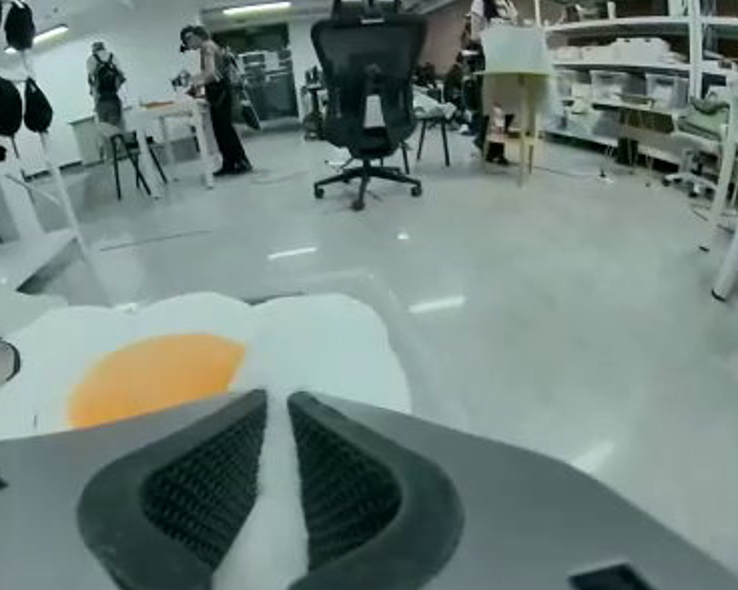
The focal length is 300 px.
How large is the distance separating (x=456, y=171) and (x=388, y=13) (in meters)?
1.364

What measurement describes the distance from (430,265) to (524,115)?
1350mm

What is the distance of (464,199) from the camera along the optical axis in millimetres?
1700

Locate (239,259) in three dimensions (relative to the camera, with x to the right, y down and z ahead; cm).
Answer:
(-52.7, -13.8, 116.5)

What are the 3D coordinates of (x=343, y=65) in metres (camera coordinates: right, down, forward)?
(-0.060, -1.030, 1.152)

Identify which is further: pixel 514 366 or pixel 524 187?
pixel 524 187

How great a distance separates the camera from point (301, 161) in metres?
2.776

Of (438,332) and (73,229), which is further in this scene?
(73,229)

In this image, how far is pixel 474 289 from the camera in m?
1.008

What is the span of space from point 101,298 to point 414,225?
1.398 meters

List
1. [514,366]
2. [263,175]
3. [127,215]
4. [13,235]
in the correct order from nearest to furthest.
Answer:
[514,366] → [13,235] → [127,215] → [263,175]

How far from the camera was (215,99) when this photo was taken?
207.0 centimetres

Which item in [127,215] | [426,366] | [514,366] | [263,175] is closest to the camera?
[426,366]

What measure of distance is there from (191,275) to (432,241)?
994 millimetres

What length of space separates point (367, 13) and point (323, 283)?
3.918 feet

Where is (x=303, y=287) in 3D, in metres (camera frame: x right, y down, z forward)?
(-0.112, -0.011, 0.523)

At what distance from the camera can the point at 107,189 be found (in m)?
2.357

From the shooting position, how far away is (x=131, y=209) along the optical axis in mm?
1802

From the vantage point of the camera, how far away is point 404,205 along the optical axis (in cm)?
164.7

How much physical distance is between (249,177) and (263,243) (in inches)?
56.67

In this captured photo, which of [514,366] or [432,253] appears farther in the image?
[432,253]

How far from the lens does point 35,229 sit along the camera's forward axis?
108.9 centimetres

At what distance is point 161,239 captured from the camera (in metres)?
1.341
